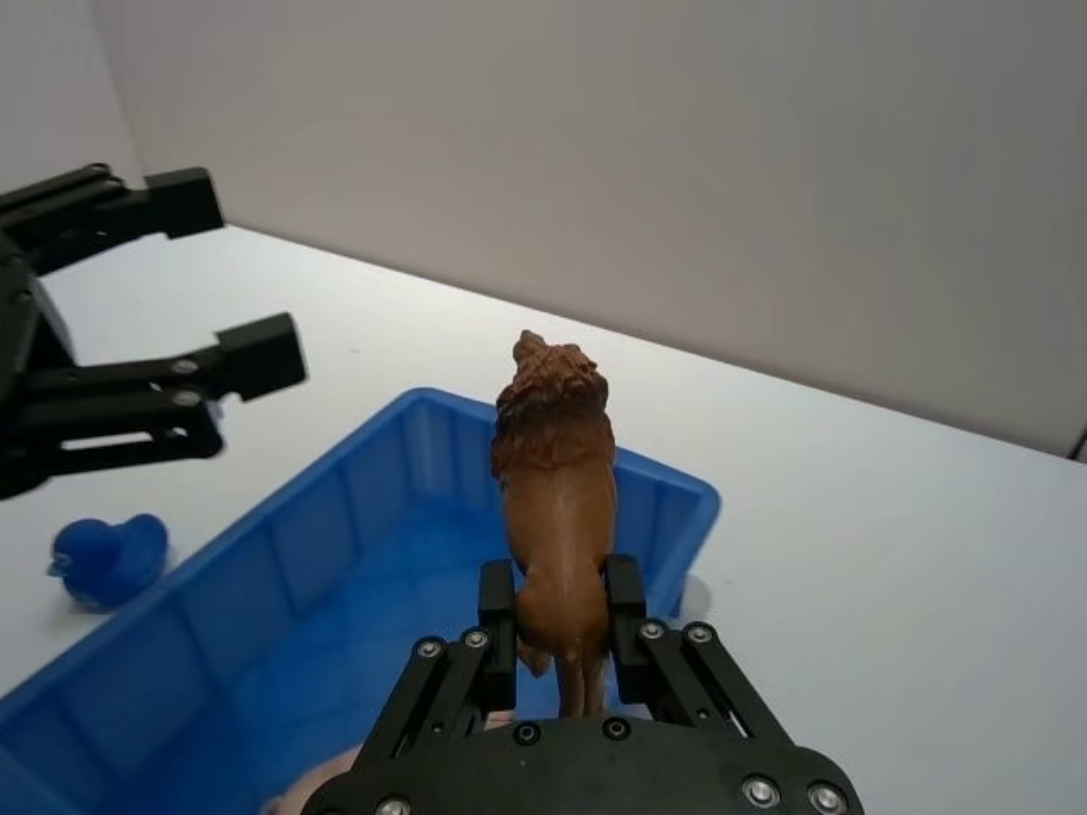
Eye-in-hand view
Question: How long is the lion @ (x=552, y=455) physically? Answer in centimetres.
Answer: Probably 7.9cm.

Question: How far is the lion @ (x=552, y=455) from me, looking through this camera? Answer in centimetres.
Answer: It's 17.1cm away.

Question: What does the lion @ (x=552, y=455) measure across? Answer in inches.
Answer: About 1.1in, judging by the image.

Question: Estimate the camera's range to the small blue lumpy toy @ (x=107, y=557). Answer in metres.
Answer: The camera is 0.316m from the small blue lumpy toy @ (x=107, y=557).

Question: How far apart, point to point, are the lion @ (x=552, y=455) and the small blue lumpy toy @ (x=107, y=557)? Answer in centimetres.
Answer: About 26.2cm.

